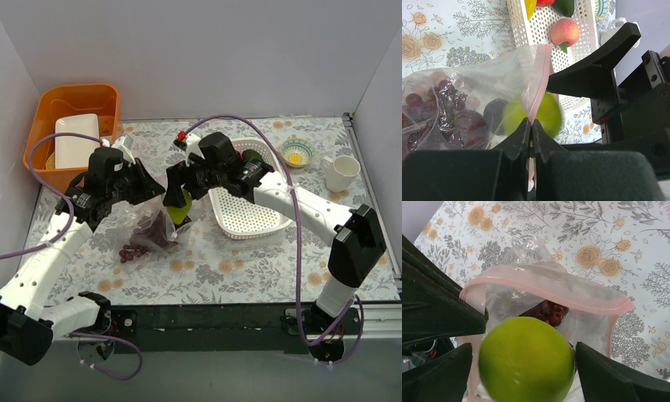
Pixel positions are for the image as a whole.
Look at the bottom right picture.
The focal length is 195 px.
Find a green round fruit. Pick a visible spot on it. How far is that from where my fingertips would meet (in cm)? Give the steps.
Where the fingertips would meet: pixel (523, 346), depth ~ 14.9 cm
Green round fruit: pixel (526, 366), depth ~ 11.6 cm
Forward = object depth - fingertip depth = 11.6 - 14.9 = -3.3 cm
Right of the fingertips ~ 0.2 cm
Down from the fingertips ~ 0.8 cm
Distance = sqrt(forward**2 + right**2 + down**2) = sqrt((-3.3)**2 + 0.2**2 + 0.8**2) = 3.4 cm
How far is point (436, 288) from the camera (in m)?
0.102
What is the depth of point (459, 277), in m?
0.450
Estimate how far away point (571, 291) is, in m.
0.108
